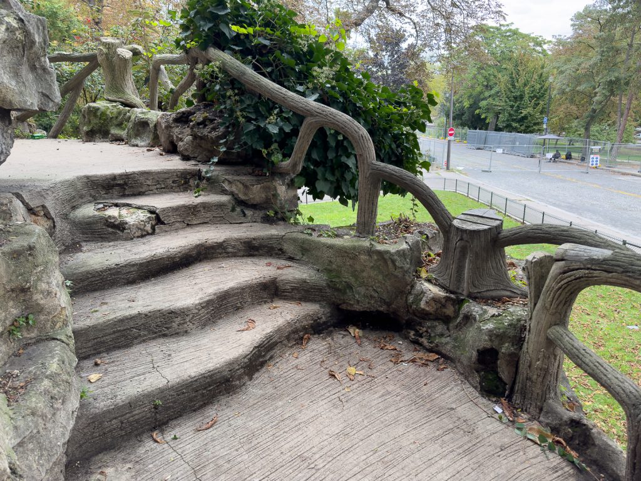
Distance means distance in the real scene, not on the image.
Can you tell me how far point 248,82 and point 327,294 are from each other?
1845 millimetres

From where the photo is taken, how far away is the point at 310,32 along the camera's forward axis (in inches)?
140

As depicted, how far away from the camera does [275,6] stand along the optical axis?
371cm

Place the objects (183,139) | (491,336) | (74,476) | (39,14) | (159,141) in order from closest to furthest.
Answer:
(74,476)
(491,336)
(183,139)
(159,141)
(39,14)

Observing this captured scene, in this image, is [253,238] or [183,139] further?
[183,139]

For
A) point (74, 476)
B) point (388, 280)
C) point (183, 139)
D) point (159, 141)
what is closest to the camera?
point (74, 476)

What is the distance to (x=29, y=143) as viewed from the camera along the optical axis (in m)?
5.55

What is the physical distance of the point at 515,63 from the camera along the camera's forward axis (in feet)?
93.5

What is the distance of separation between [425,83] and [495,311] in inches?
485

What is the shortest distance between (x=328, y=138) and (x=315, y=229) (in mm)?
817

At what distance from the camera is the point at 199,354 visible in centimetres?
226

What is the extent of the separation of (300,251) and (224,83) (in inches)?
66.7

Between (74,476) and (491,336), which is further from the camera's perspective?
(491,336)

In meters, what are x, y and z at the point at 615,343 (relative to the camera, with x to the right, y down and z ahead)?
(3.38, 1.18, 4.70)

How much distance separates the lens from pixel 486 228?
2510 mm

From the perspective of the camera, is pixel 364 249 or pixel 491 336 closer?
pixel 491 336

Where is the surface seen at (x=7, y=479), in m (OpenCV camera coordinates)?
(-0.90, 0.68, 1.17)

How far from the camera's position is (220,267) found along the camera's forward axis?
295 centimetres

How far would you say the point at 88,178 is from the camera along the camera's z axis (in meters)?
3.22

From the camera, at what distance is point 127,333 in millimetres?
2258

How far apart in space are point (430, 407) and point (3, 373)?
205 centimetres

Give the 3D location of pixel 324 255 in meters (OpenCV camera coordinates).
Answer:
(0.03, 0.11, 3.03)

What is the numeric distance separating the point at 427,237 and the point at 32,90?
2.87 meters
